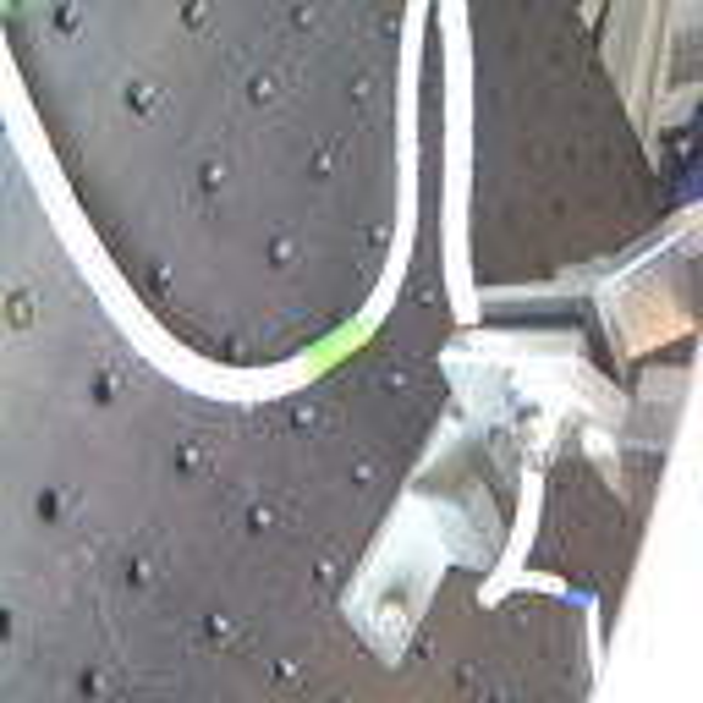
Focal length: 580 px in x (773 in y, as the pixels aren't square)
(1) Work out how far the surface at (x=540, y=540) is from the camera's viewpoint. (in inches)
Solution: approx. 8.9 in
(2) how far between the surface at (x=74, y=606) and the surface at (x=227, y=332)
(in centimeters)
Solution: approx. 6.4 cm
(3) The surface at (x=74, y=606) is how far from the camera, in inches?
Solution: approx. 4.8 in
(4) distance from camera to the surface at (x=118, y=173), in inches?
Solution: approx. 5.2 in
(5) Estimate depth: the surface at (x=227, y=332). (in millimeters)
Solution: approx. 148 mm
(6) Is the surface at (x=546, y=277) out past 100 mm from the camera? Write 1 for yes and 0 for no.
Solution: 1
